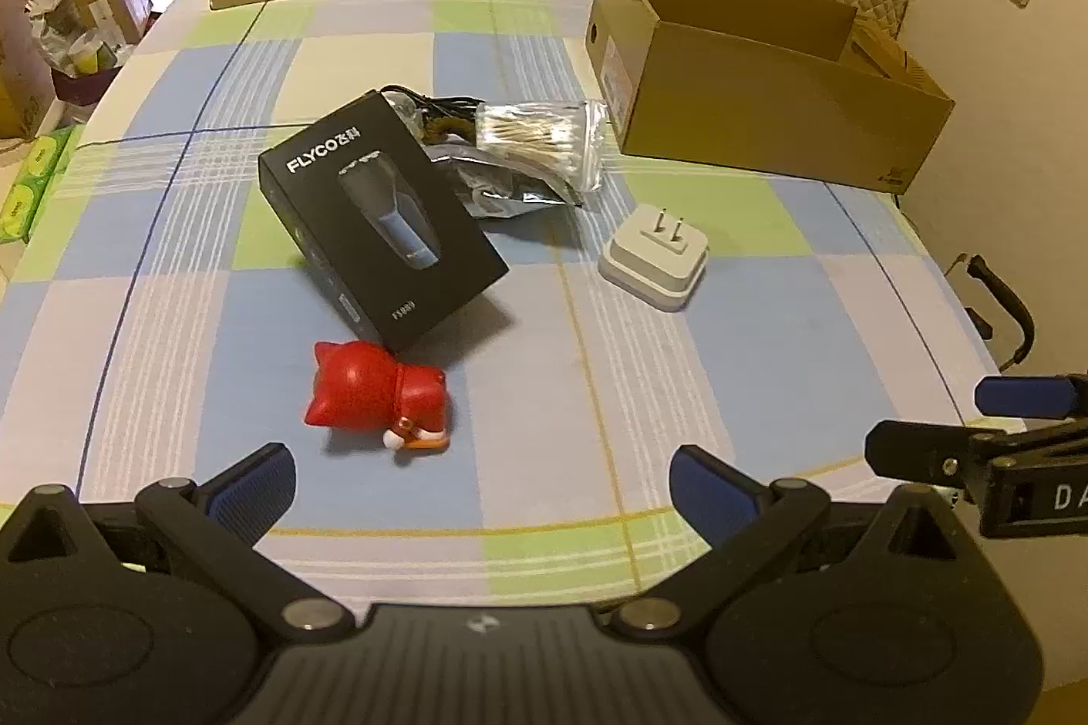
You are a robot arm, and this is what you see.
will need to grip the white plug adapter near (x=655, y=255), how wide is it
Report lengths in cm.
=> Maybe 6.2 centimeters.
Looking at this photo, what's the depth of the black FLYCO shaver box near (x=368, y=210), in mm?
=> Looks like 292 millimeters.
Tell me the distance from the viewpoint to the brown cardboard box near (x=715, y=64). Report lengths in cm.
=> It's 39.5 centimeters away.
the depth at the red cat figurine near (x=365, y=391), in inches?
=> The camera is 10.5 inches from the red cat figurine near (x=365, y=391).
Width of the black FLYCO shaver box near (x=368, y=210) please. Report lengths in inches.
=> I'd put it at 3.4 inches.
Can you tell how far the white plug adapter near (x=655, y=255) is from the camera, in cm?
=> Roughly 35.8 centimeters from the viewpoint.
